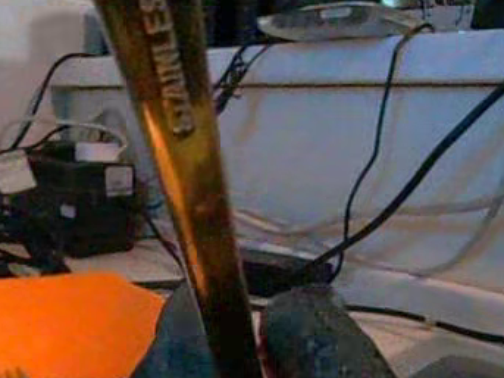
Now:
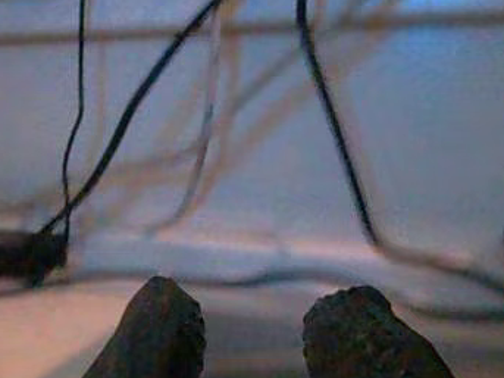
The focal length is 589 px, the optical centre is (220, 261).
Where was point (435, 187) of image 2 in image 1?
out of view
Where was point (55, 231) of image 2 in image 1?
[329, 261]
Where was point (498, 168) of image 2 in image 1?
out of view
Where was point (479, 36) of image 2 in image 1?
out of view
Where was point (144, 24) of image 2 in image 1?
[454, 75]
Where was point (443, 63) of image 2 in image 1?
out of view
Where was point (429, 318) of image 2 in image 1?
out of view
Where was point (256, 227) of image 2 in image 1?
out of view
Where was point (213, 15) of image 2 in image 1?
out of view
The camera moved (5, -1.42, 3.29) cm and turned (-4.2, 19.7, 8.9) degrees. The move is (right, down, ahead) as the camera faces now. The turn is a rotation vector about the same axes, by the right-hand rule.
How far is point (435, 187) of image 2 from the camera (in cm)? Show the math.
In image 1: out of view, so can't triangulate
Estimated depth ~ 40.0 cm
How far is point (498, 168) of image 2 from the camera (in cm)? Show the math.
In image 1: out of view, so can't triangulate
Estimated depth ~ 38.1 cm
